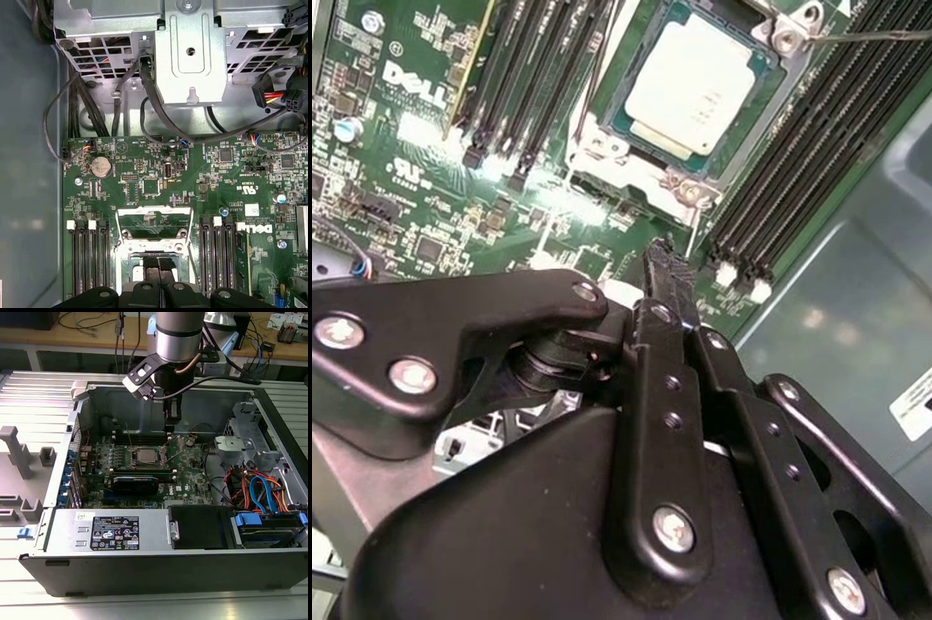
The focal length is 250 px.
Q1. Work out how far the spot at pixel (x=152, y=166) is from the camera's viewpoint.
A1. 0.252 meters

Q2. Work out how far the spot at pixel (x=29, y=246) is from the camera's viewpoint.
A2. 0.182 meters

Q3. Work out how far the spot at pixel (x=11, y=82) is from the camera's viewpoint.
A3. 0.165 meters

